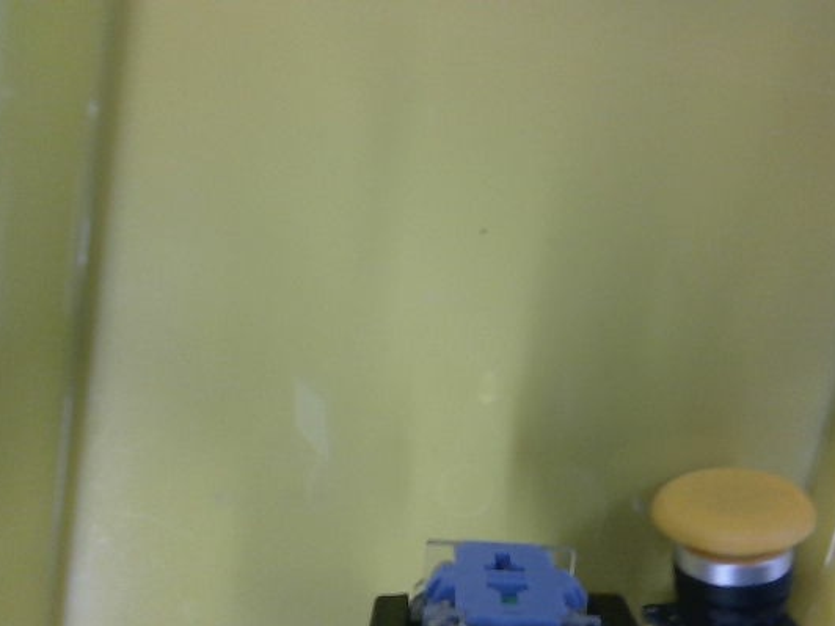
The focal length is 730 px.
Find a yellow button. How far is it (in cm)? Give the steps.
Position in the image: (729, 513)
Edges: (652, 513), (813, 513)
Size in pixels = 813 - 652 = 161 px
Actual size ~ 4.1 cm
Distance from the camera = focal length * actual size / size in pixels = 730 * 4.1 / 161 = 18.6 cm
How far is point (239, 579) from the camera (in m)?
0.209
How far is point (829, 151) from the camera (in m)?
0.195
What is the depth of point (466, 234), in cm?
19.4
